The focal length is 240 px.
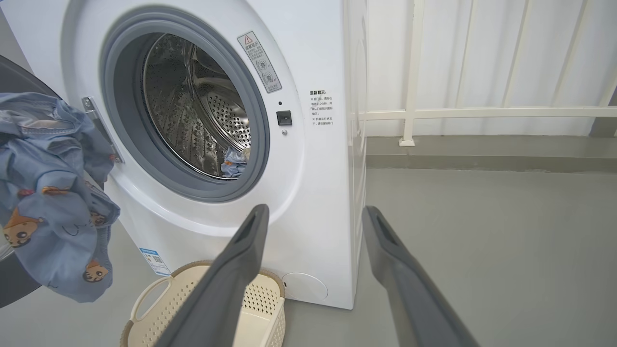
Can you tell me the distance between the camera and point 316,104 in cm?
31.5

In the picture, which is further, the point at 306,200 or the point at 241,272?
the point at 306,200

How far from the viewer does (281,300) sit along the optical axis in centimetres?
43.8

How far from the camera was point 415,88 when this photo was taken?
0.960m

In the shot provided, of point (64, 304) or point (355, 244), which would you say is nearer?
point (355, 244)

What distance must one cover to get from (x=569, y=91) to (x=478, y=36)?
16.91 inches

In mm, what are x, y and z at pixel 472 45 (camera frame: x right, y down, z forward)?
(621, -480, 868)

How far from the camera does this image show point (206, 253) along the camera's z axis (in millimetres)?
560

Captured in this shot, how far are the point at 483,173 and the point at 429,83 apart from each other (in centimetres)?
42.6

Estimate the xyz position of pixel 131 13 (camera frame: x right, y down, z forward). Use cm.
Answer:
(-26.4, -23.6, 33.7)

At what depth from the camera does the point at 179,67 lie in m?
0.661

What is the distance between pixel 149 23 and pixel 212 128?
0.423 metres

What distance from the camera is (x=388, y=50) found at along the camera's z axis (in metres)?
0.936

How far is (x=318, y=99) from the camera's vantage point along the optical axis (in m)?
0.312

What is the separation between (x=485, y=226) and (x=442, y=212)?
0.122m

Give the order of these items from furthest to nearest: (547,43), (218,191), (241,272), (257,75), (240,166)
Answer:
(547,43) > (240,166) > (218,191) > (257,75) > (241,272)

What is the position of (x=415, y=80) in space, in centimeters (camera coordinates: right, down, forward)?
(43.4, -36.9, 94.3)

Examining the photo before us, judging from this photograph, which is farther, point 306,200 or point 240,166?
point 240,166

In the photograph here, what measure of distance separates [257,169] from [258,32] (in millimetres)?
212

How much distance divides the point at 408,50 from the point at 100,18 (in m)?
0.948

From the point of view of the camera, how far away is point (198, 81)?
0.722 meters

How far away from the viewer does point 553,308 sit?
0.478 meters

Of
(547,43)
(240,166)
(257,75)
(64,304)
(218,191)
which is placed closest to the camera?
(257,75)
